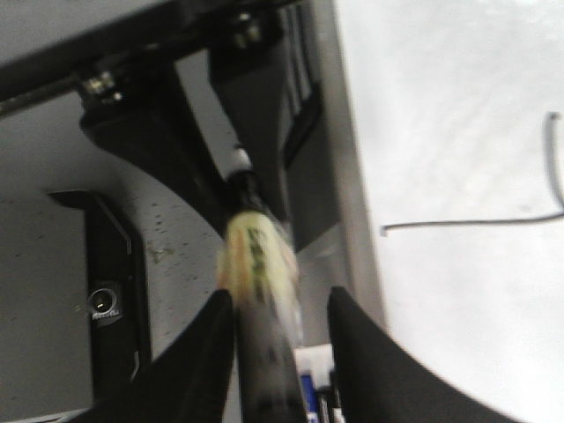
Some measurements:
Checking: how far is the point at (419, 48) from my camera right now in inches?
Answer:
10.6 inches
How much more depth does the point at (66, 242) have than the point at (55, 25) in inches?
Answer:
26.8 inches
From the camera, how far is the point at (45, 77) in inches?
Answer:
4.7 inches
